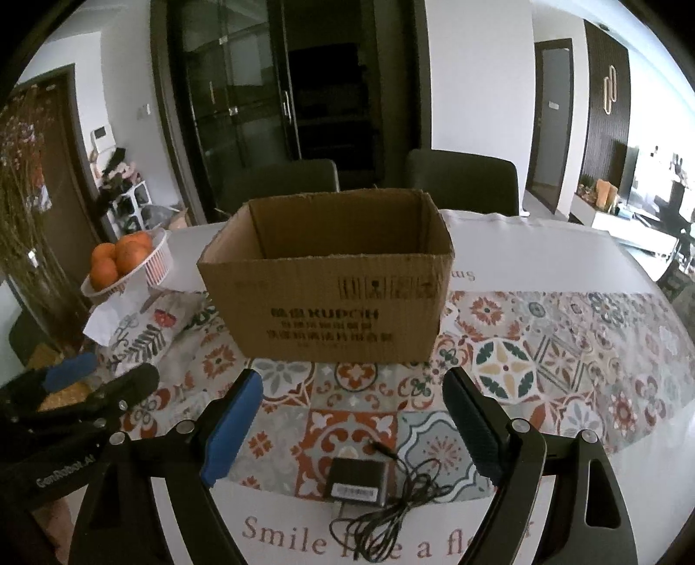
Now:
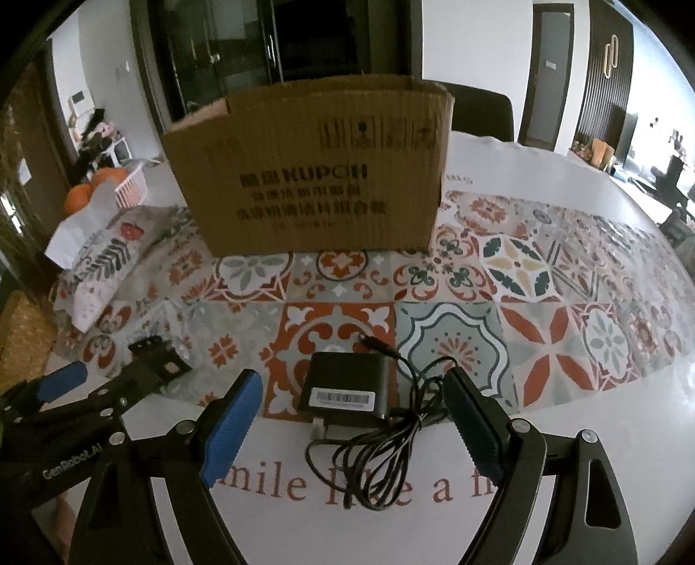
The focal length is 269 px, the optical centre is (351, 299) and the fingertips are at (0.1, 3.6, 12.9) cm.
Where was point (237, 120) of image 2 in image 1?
[267, 268]
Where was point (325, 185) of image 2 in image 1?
[343, 322]
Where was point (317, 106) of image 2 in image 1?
[337, 266]
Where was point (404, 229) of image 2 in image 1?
[408, 349]
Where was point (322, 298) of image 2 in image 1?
[339, 407]
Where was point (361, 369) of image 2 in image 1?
[368, 470]
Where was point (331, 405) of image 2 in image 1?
[347, 496]
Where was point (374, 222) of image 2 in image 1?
[383, 345]
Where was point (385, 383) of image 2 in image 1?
[385, 481]
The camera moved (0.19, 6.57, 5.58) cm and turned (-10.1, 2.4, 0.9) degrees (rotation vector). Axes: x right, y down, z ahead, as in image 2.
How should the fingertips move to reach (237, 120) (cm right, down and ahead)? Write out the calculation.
In image 1: (267, 268)
Lens distortion: too large to triangulate
Depth by eye ≈ 14.5 cm
Right of the camera ≈ -8.0 cm
Down from the camera ≈ -12.6 cm
Offset = (right, down, depth) − fingertips = (-8.0, -12.6, 14.5) − (0.1, 3.6, 12.9) = (-8.1, -16.2, 1.6) cm
Is that point where the fingertips would close? no
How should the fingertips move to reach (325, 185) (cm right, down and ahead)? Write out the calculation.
In image 1: (343, 322)
Lens distortion: too large to triangulate
Depth by eye ≈ 19.5 cm
Right of the camera ≈ -2.0 cm
Down from the camera ≈ -8.8 cm
Offset = (right, down, depth) − fingertips = (-2.0, -8.8, 19.5) − (0.1, 3.6, 12.9) = (-2.1, -12.4, 6.6) cm
Is that point where the fingertips would close? no
